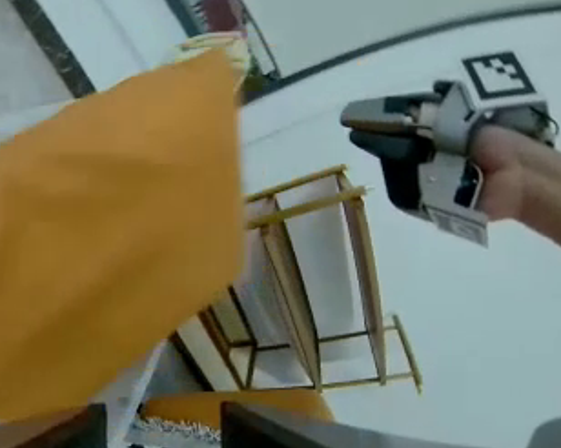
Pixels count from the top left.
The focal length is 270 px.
| point (410, 381) depth | 1.004m |
| range point (314, 305) to point (113, 35) | 1.181m |
| depth to point (266, 334) | 1.177m |
| distance point (363, 394) to point (266, 334) | 0.472m |
